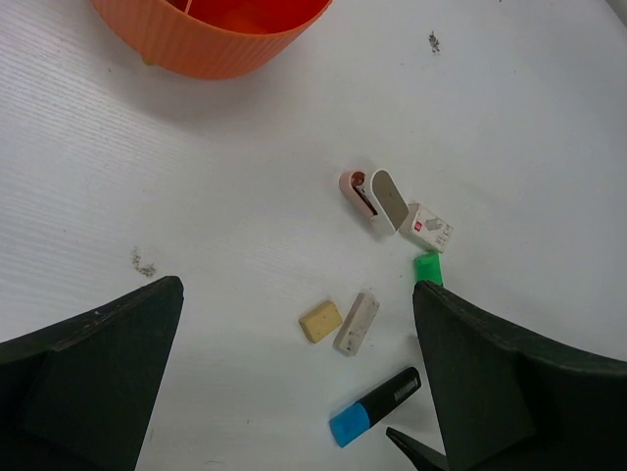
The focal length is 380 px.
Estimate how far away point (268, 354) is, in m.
0.310
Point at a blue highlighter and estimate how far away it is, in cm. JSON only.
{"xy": [374, 404], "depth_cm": 34.7}
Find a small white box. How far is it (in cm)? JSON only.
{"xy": [429, 227], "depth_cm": 37.4}
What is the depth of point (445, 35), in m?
0.402
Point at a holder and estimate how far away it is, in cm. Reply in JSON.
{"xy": [212, 39], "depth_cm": 19.7}
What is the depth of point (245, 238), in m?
0.298
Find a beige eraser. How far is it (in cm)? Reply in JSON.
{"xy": [320, 320], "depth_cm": 31.9}
